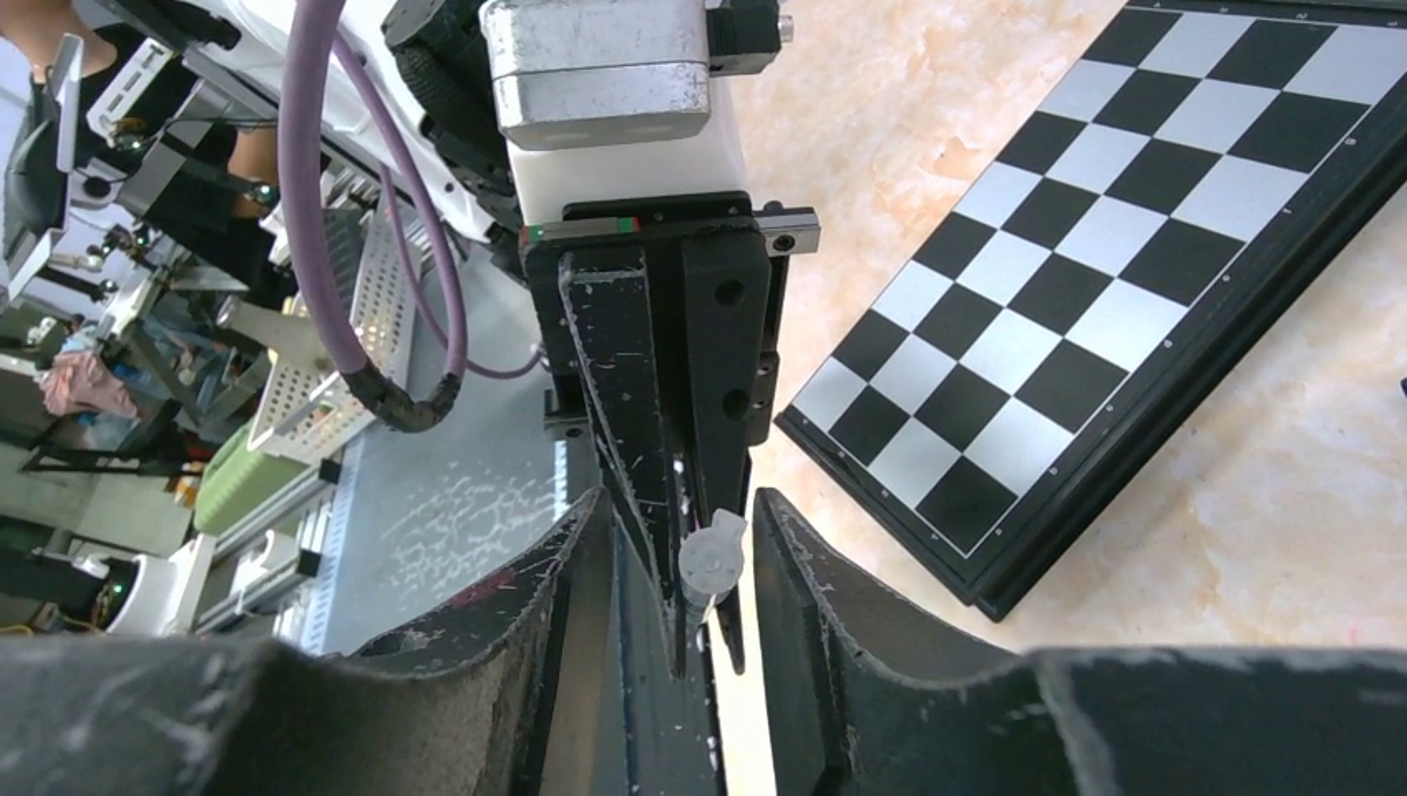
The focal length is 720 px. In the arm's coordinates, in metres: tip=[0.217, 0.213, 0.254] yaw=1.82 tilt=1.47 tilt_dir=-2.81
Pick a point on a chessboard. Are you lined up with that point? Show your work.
Chessboard: at (1198, 166)
Where the gripper would land, going straight down: (997, 676)
Gap right in the picture ≈ 0.140 m
Gap up in the picture ≈ 0.204 m
Picture right, in the arm's axes = (cos(yaw), sin(yaw)) = (cos(1.82), sin(1.82)) = (-0.247, 0.969)
Picture up, in the arm's axes = (-sin(yaw), cos(yaw)) = (-0.969, -0.247)
Move = gap right * picture right + gap up * picture up = 0.140 * (-0.247, 0.969) + 0.204 * (-0.969, -0.247) = (-0.232, 0.085) m
Target = tip + move = (0.217, 0.213) + (-0.232, 0.085) = (-0.015, 0.298) m
Distance to move = sqrt((-0.232)^2 + 0.085^2) = 0.247 m
Lined up (within 0.02 m)? 0.247 >= 0.02, so no
